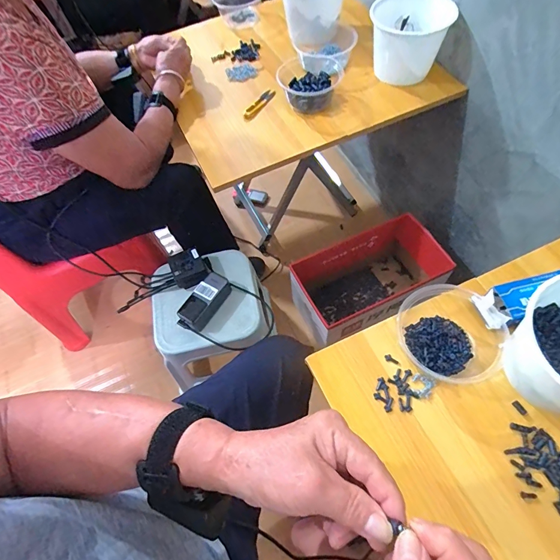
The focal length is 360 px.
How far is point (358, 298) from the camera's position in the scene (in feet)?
3.666

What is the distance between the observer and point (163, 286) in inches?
35.04

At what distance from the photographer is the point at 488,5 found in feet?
2.274

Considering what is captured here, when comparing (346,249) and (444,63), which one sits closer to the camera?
(444,63)

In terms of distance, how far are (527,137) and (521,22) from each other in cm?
19.4

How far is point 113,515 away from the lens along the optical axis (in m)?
0.289

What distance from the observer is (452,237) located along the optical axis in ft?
3.373

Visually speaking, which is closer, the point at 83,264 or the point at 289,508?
the point at 289,508

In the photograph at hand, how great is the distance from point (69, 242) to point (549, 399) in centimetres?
98.3

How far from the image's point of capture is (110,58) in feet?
3.337

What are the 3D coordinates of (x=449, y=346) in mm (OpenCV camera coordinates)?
(238, 95, 492)

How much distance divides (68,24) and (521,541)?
1992 mm

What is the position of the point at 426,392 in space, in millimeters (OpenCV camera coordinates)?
(198, 153, 471)

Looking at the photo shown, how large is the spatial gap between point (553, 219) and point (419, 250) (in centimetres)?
31.5

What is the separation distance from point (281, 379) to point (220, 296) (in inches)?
14.21

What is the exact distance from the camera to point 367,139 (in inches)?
52.06

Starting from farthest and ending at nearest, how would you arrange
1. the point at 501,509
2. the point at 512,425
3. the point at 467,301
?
the point at 467,301 > the point at 512,425 > the point at 501,509

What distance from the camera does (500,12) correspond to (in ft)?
2.226

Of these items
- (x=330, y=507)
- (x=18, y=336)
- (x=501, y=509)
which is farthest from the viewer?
(x=18, y=336)

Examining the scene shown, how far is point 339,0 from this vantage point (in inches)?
33.77

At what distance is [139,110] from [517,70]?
0.801m

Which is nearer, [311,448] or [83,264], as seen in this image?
[311,448]

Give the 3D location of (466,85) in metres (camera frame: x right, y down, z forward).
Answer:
(0.407, -0.420, 0.805)
